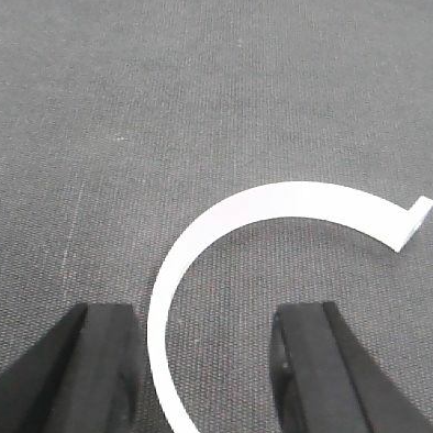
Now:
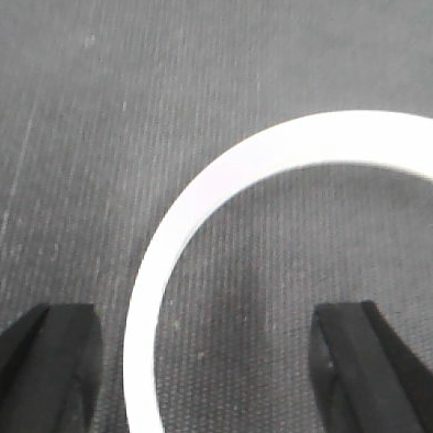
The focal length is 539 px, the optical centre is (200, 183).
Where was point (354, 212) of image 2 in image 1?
[300, 250]
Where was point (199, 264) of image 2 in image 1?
[195, 283]
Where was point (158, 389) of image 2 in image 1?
[168, 362]
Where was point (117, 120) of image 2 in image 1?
[138, 190]
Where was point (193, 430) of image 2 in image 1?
[192, 388]
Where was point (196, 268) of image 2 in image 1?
[192, 286]
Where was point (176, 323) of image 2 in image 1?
[179, 321]
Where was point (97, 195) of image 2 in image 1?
[126, 239]
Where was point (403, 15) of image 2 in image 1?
[334, 121]
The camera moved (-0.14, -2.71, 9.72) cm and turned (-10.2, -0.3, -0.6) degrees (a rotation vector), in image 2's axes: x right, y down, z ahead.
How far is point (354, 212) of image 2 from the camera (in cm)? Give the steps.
Same point in image 1: (300, 250)
Lens distortion: small
With the camera's turn undone = (300, 250) rotated by (10.2, 0.3, 0.6) degrees = (302, 155)
Shift in y = 155 - 212 = -57 px
Pixels from centre = 155 - 183 = -28 px
Depth = (focal length * move down - pixels from centre * move ahead) / shift = (539 * (-2.71) - (-28) * 9.72) / (-57) = (-1460.69 - (-272.16)) / (-57) = -1188.53 / (-57) = 20.9 cm
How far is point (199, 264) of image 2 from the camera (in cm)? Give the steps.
Same point in image 1: (195, 283)
Lens distortion: small
With the camera's turn undone = (195, 283) rotated by (10.2, 0.3, 0.6) degrees = (197, 186)
Shift in y = 186 - 264 = -78 px
Pixels from centre = 186 - 183 = 3 px
Depth = (focal length * move down - pixels from centre * move ahead) / shift = (539 * (-2.71) - 3 * 9.72) / (-78) = (-1460.69 - 29.16) / (-78) = -1489.85 / (-78) = 19.1 cm
